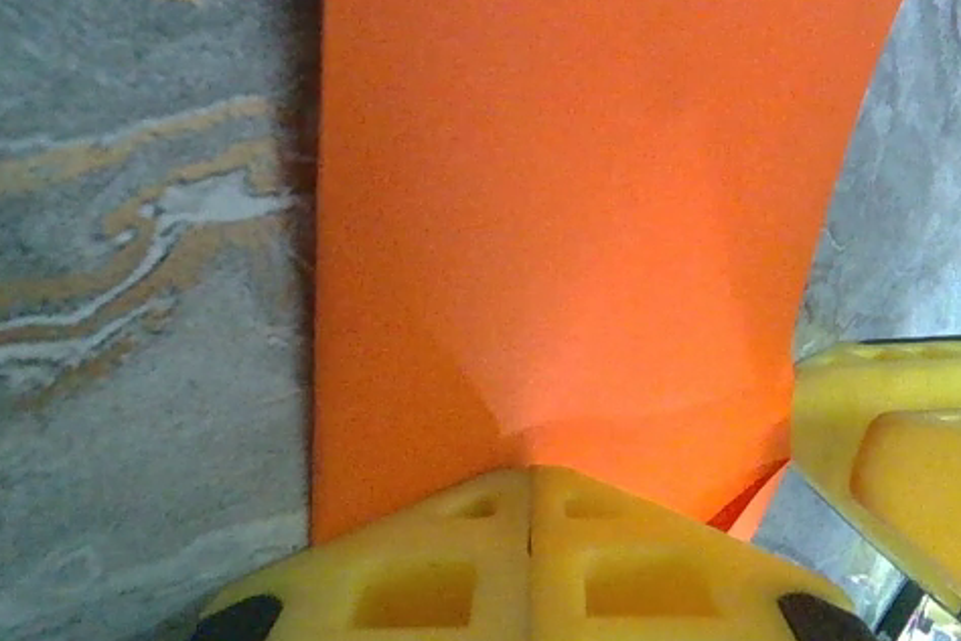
jaw tip to the orange sheet at <609, 15> distance (cm): 5.7
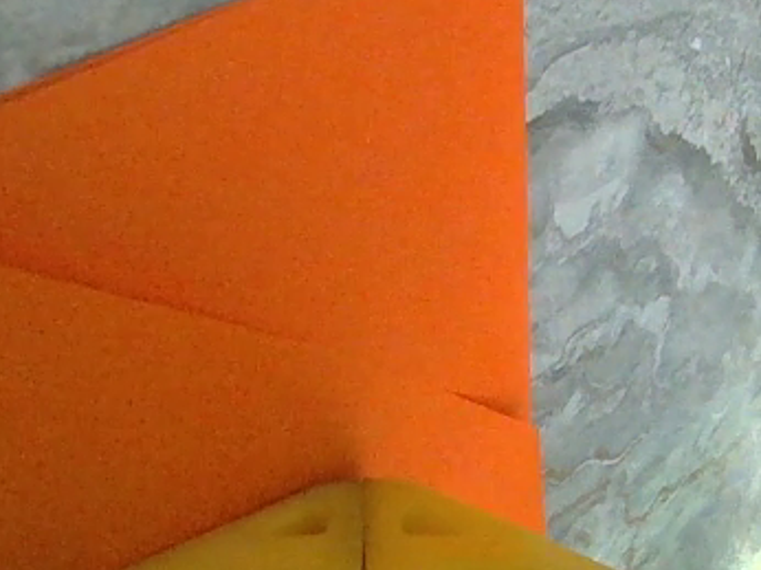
jaw tip to the orange sheet at <298, 161> distance (cm): 4.4
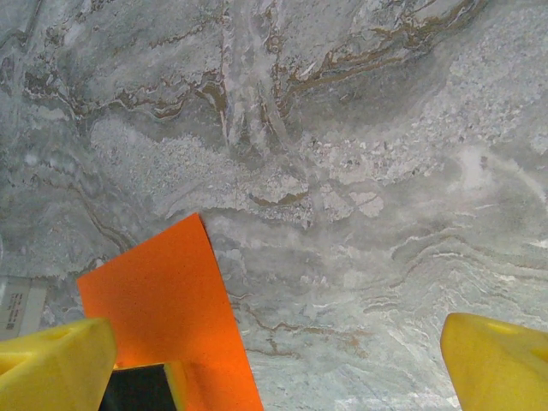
jaw tip to the orange sheet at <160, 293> distance (cm): 18.7
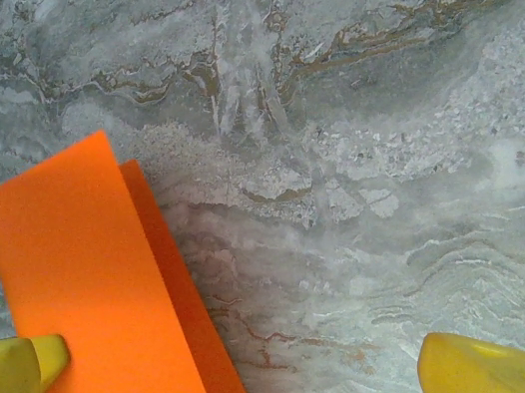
jaw tip to the orange sheet at <82, 276> distance (cm): 12.2
